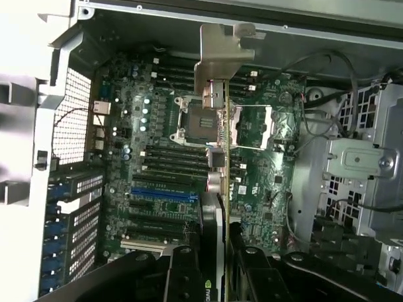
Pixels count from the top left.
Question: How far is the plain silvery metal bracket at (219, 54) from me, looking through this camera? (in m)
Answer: approx. 0.118 m

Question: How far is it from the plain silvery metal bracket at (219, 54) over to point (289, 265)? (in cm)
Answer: approx. 9.2 cm

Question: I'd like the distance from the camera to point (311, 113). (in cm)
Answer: approx. 41.2 cm

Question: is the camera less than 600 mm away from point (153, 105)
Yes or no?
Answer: yes

